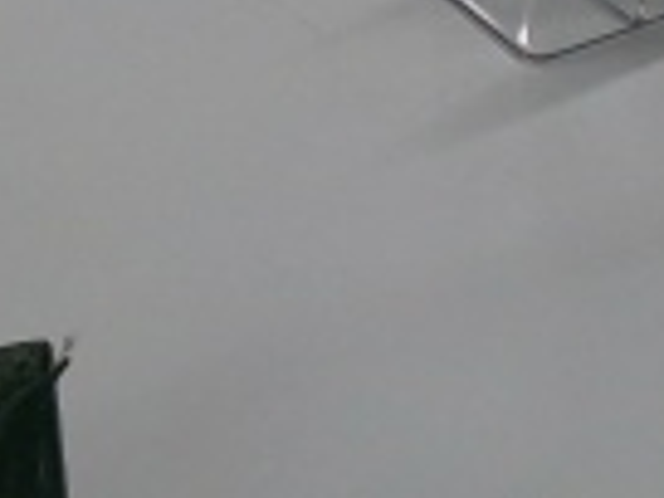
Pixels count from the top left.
For this image, determine the depth of the spot at pixel column 144, row 41.
A: 337mm B: 505mm
A
For this image, determine the depth of the spot at pixel column 612, row 451.
A: 224mm B: 440mm
A
For this image, determine the depth of the spot at pixel column 119, row 65.
A: 1774mm B: 1011mm C: 576mm D: 329mm
D
For this image, determine the depth of the spot at pixel column 607, row 65.
A: 331mm B: 227mm C: 155mm
A
For this image, determine the depth of the spot at pixel column 598, row 31.
A: 334mm B: 532mm C: 849mm
A
For this image, determine the depth of the spot at pixel column 383, row 153.
A: 78mm B: 298mm C: 153mm
B
Estimate depth: the spot at pixel column 212, row 393.
A: 136mm B: 236mm
B
